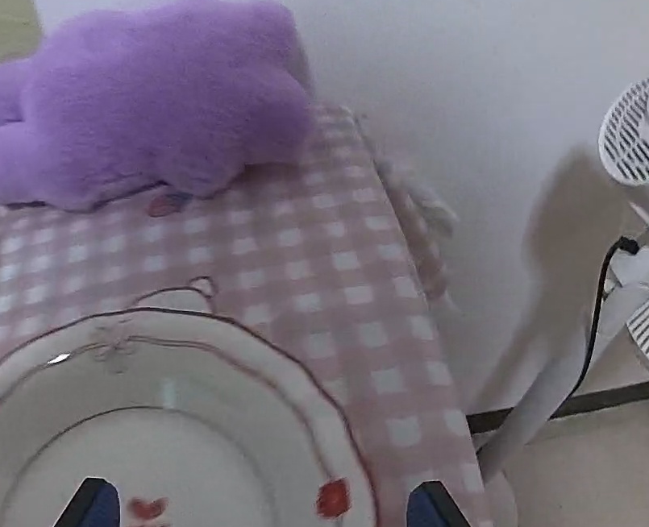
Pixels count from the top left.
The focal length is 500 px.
Is point 500,42 less than 50 centimetres away from where the picture was taken? Yes
Is point 570,242 further away from the camera than point 276,437? Yes
How far into the scene is point 321,468, counting from the camera? Answer in cm. The camera is 14.9 centimetres from point 321,468.
Tell me how far into the scene point 394,124 sits, measured from the camera. Answer in cm. 40.5 centimetres.
I'm trying to tell which is farther from the camera, point 640,124 or point 68,442. Point 640,124, by depth.
Distance between point 276,437 and point 570,242 please
Answer in cm. About 49.3 centimetres apart.
